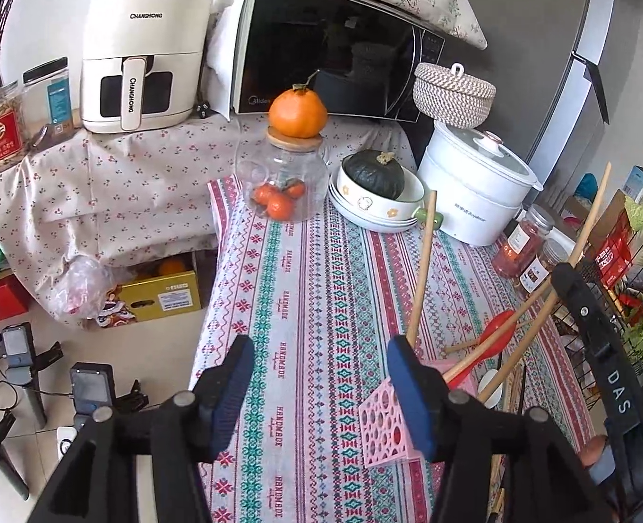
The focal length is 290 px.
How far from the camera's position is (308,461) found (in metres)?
0.22

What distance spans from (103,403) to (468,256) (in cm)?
71.3

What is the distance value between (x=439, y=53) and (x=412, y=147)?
297 millimetres

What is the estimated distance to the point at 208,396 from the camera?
0.07 meters

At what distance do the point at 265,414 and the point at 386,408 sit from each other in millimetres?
116

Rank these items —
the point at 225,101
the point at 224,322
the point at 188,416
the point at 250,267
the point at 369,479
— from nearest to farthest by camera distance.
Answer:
the point at 188,416 → the point at 369,479 → the point at 224,322 → the point at 250,267 → the point at 225,101

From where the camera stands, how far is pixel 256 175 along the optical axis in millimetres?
391

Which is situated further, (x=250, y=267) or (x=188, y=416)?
(x=250, y=267)

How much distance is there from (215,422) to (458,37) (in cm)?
75.6

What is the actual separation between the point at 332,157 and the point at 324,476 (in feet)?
2.03

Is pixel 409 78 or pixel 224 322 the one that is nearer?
pixel 224 322

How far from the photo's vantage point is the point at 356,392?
283 mm

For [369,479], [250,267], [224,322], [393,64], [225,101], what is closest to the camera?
[369,479]

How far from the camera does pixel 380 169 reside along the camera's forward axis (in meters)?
0.43

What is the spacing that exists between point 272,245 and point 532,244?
17.57 inches

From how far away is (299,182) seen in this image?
419mm

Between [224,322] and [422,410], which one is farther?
[224,322]

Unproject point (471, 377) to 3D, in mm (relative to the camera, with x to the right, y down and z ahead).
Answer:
(126, 97, 207)

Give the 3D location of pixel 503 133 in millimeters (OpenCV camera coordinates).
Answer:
(482, -342, 604)

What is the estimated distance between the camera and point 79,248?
0.40m

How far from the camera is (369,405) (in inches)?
9.61

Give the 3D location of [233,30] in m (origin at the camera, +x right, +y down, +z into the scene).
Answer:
(-0.142, -0.379, 0.346)

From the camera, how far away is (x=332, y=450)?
23.3cm
